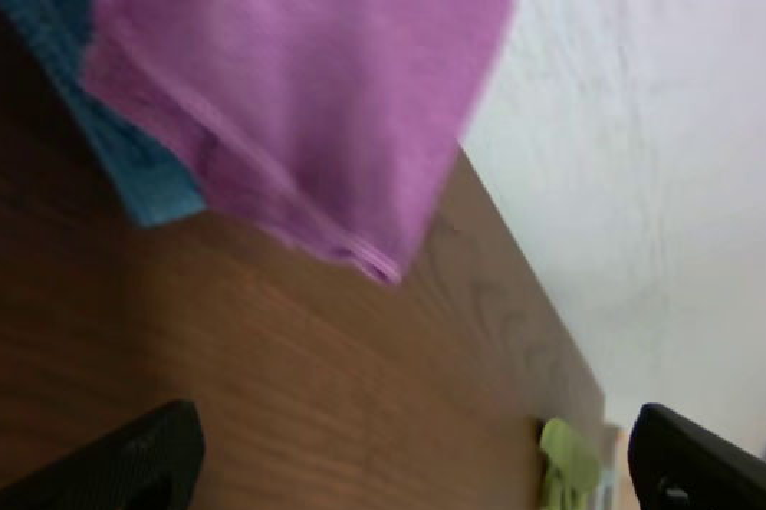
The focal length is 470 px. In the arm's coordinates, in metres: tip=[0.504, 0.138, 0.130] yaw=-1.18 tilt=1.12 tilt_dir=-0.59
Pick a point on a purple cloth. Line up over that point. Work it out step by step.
Purple cloth: pixel (303, 95)
Going straight down, the gripper lands at: (72, 364)
Error right in the picture: about 0.012 m
Error up in the picture: about 0.083 m
Picture right, in the arm's axes = (cos(yaw), sin(yaw)) = (cos(-1.18), sin(-1.18)) = (0.381, -0.925)
Picture up, in the arm's axes = (-sin(yaw), cos(yaw)) = (0.925, 0.381)
Move = error right * picture right + error up * picture up = 0.012 * (0.381, -0.925) + 0.083 * (0.925, 0.381) = (0.081, 0.021) m
Goal = tip + move = (0.504, 0.138) + (0.081, 0.021) = (0.585, 0.159) m
Length of the move = sqrt(0.081^2 + 0.021^2) = 0.084 m
Lined up already (within 0.02 m)? 0.084 >= 0.02, so no
